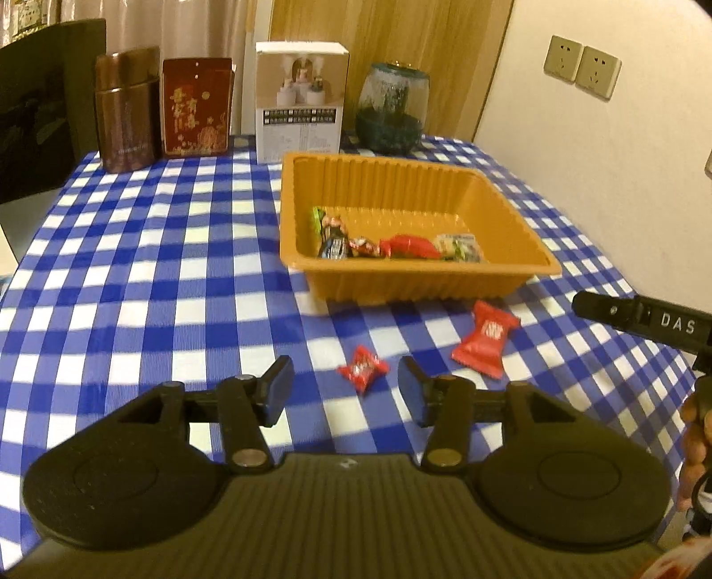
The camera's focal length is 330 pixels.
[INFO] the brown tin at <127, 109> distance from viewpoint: 0.361 meters.
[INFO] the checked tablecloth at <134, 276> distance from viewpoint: 0.282 meters.
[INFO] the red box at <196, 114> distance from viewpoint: 0.427 meters.
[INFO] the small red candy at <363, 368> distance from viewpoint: 0.242 meters.
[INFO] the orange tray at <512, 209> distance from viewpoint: 0.365 meters.
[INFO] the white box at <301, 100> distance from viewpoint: 0.438 meters.
